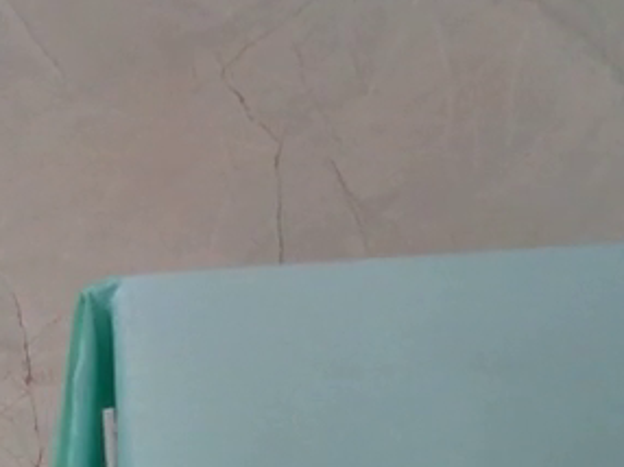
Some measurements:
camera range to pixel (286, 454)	6 centimetres
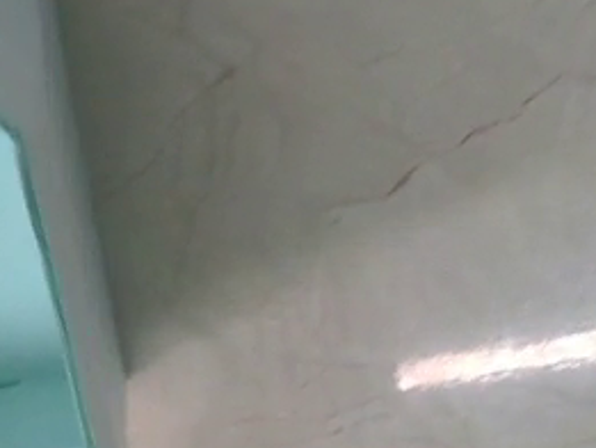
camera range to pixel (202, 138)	26 centimetres
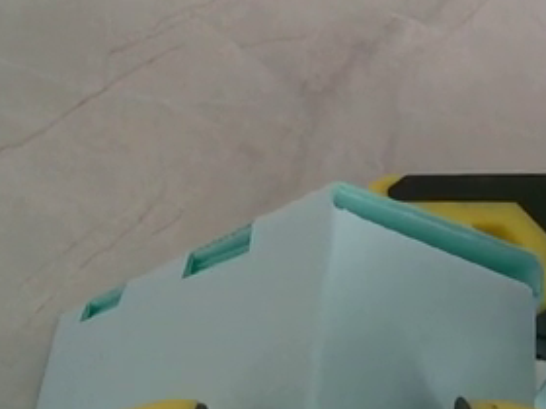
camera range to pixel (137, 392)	13 centimetres
